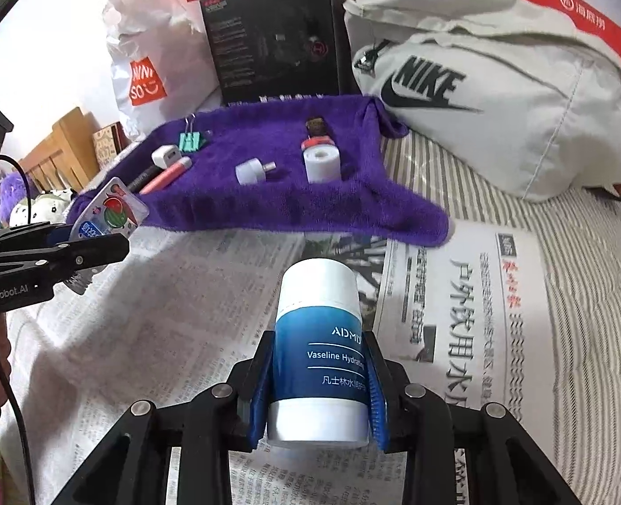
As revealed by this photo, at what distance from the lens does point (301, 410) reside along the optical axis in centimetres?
7.7

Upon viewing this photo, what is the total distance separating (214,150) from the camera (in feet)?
1.053

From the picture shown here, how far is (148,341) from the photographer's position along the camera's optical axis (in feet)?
0.514

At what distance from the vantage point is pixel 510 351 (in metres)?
0.117

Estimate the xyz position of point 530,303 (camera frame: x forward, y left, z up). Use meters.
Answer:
(0.130, -0.138, -0.030)

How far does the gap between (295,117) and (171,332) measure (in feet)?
0.976

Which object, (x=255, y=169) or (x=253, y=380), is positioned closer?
(x=253, y=380)

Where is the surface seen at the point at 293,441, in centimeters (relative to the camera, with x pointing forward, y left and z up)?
(7.4, 0.6, -6.1)

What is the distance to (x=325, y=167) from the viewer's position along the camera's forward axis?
0.689ft

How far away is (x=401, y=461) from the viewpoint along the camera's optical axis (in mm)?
92

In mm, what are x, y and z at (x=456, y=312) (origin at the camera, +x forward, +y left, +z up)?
(142, -86, -34)

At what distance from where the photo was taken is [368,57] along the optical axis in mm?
297

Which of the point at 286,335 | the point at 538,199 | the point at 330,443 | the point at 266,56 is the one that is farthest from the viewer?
the point at 266,56

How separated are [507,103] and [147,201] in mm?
324

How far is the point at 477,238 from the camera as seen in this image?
0.168m

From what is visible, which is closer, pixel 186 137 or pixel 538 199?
pixel 538 199

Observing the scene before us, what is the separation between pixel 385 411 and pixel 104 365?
18.8 cm

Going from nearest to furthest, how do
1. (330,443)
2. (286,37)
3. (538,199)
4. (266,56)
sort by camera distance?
(330,443)
(538,199)
(286,37)
(266,56)

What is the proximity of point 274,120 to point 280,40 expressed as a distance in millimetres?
140

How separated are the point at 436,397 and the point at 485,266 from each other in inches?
4.74

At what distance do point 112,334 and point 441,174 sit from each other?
32.0 centimetres

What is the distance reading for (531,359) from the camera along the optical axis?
110mm

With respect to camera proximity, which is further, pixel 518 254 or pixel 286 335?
pixel 518 254
